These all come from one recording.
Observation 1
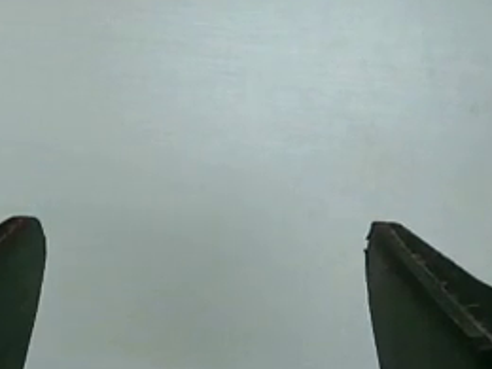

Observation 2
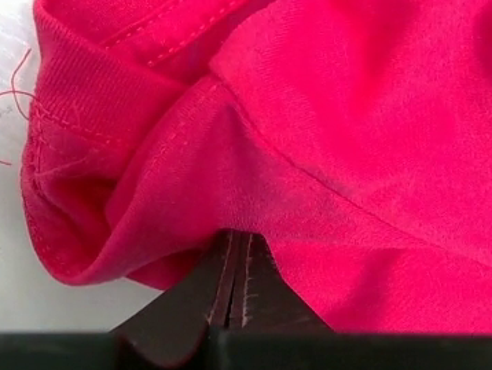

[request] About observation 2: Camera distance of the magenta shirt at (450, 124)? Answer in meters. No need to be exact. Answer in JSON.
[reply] {"result_m": 0.13}
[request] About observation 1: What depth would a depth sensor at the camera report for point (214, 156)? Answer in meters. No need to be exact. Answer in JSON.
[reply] {"result_m": 0.44}
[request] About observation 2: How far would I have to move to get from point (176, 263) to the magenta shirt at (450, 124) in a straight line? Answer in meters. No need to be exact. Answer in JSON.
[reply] {"result_m": 0.08}
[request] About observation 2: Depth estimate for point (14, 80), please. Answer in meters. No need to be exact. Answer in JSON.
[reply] {"result_m": 0.13}
